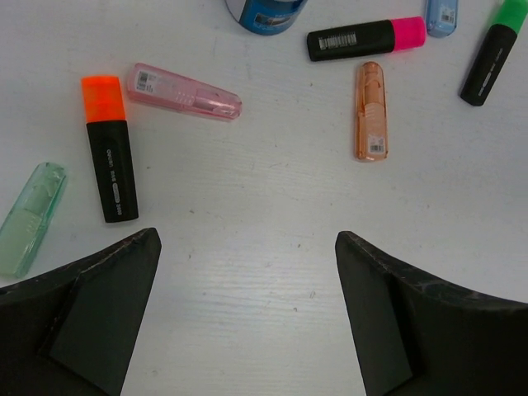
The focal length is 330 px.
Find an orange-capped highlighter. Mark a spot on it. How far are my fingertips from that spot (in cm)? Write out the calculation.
Where the fingertips would meet: pixel (246, 237), depth ≈ 14.9 cm
Orange-capped highlighter: pixel (371, 110), depth ≈ 27.5 cm
Forward = object depth − fingertip depth = 27.5 − 14.9 = 12.6 cm
Right of the fingertips ≈ 10.2 cm
Down from the fingertips ≈ -9.4 cm
Total distance = √(forward² + right² + down²) = √(12.6² + 10.2² + (-9.4)²) = 18.7 cm
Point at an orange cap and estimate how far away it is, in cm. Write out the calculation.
Pixel: (101, 90)
Edge pixels: (100, 76), (106, 121)
Size in the image = √((106 − 100)² + (121 − 76)²) = 45 px
True size ≈ 3.2 cm
Distance = focal length × true size / size in the image = 330 × 3.2 / 45 = 23.5 cm
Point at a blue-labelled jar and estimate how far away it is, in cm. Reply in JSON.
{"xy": [265, 16], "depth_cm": 23.6}
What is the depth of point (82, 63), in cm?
23.7
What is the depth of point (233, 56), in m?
0.260
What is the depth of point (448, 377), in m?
0.065
